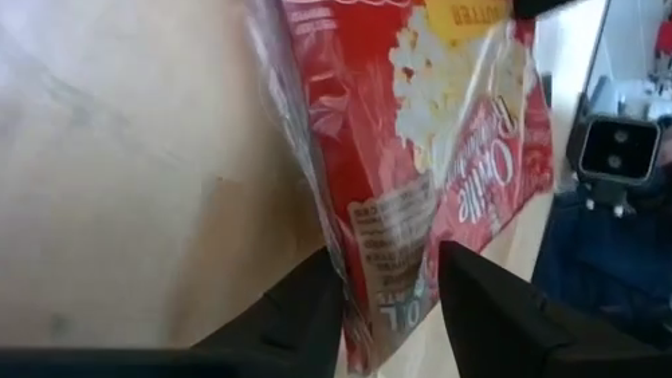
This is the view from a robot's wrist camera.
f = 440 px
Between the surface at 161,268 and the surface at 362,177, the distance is 1.8 inches.
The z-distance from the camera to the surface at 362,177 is 3.8 inches.
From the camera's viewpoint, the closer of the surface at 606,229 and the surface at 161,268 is the surface at 161,268.
